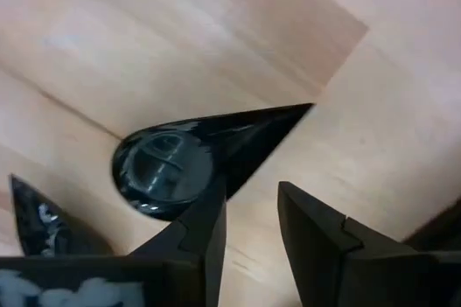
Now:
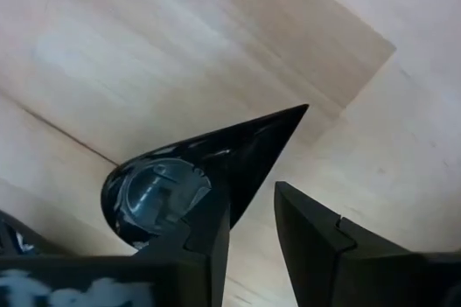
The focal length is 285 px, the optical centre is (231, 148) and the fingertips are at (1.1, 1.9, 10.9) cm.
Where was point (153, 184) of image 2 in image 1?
[158, 156]
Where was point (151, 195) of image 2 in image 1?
[156, 164]
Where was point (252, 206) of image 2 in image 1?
[251, 183]
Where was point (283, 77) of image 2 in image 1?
[270, 58]
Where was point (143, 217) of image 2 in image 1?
[147, 184]
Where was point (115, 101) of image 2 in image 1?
[121, 83]
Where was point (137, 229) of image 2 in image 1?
[142, 195]
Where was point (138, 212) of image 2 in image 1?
[143, 179]
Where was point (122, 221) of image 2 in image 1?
[127, 186]
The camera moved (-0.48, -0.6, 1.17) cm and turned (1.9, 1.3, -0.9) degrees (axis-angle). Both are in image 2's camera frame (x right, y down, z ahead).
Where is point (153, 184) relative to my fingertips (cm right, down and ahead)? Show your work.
Same point in image 1: (158, 156)
Lens distortion: small
With the camera's turn undone = (158, 156) rotated by (-1.9, -1.3, 0.9) degrees = (151, 164)
Disparity in y = 164 - 184 = -20 px
Pixels from centre = 164 - 148 = 16 px
Depth = (focal length · move down - pixels from centre · move ahead) / disparity = (285 · (-0.6) - 16 · 1.17) / (-20) = (-171 - 18.72) / (-20) = -189.72 / (-20) = 9.5 cm
Right of the camera = (x - centre x) · depth / focal length = (153 - 231) · 9.5 / 285 = -2.6 cm
Down from the camera = (y - centre y) · depth / focal length = (184 - 148) · 9.5 / 285 = 1.2 cm
Offset = (right, down, depth) - fingertips = (-2.6, 1.2, 9.5) - (1.1, 1.9, 10.9) = (-3.7, -0.7, -1.4) cm
Is that point where the fingertips would close? maybe
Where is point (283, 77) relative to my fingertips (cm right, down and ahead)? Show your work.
Same point in image 1: (270, 58)
Lens distortion: small
With the camera's turn undone = (270, 58) rotated by (-1.9, -1.3, 0.9) degrees = (264, 69)
Disparity in x = 264 - 283 = -19 px
Pixels from centre = 264 - 231 = 33 px
Depth = (focal length · move right - pixels from centre · move ahead) / disparity = (285 · (-0.48) - 33 · 1.17) / (-19) = (-136.8 - 38.61) / (-19) = -175.41 / (-19) = 9.2 cm
Right of the camera = (x - centre x) · depth / focal length = (283 - 231) · 9.2 / 285 = 1.7 cm
Down from the camera = (y - centre y) · depth / focal length = (77 - 148) · 9.2 / 285 = -2.3 cm
Offset = (right, down, depth) - fingertips = (1.7, -2.3, 9.2) - (1.1, 1.9, 10.9) = (0.6, -4.2, -1.7) cm
Is that point where the fingertips would close? no
